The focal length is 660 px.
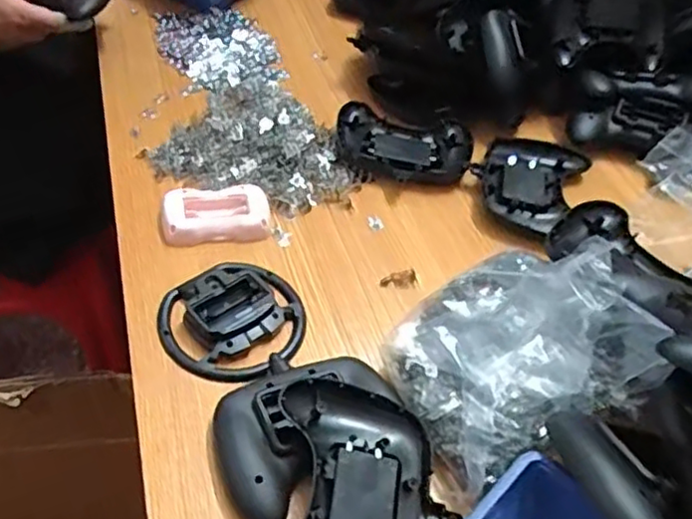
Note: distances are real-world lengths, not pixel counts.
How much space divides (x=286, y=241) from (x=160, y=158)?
14.4 cm

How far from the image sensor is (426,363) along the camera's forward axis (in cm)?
42.9

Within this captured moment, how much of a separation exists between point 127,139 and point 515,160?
1.155 ft

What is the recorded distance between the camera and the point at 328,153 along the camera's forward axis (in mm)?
601

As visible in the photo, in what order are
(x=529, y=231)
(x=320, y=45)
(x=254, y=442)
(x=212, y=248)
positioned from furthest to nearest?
1. (x=320, y=45)
2. (x=529, y=231)
3. (x=212, y=248)
4. (x=254, y=442)

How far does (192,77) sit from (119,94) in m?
0.079

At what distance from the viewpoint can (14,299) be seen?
79.2cm

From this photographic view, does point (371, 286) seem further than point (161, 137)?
No

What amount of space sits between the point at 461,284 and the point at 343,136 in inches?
9.03

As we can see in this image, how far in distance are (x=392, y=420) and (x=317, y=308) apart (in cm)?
12.6

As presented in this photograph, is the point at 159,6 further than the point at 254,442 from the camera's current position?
Yes

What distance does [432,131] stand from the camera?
25.10 inches

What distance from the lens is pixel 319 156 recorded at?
59.3 centimetres

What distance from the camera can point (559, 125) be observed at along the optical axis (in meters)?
0.684

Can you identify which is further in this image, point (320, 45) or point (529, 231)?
point (320, 45)

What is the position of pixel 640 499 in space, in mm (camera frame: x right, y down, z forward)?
(142, 118, 346)

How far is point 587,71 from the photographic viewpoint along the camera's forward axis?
676mm

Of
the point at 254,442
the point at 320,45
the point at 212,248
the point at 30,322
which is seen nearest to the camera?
the point at 254,442

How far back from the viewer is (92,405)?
2.775 feet

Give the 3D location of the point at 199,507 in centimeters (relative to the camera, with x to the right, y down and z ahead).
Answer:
(-8.5, 14.4, 36.8)

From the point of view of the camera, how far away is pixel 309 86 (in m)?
0.681

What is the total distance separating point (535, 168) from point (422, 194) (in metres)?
0.105

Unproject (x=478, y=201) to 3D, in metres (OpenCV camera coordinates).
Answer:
(0.110, -0.049, 0.591)
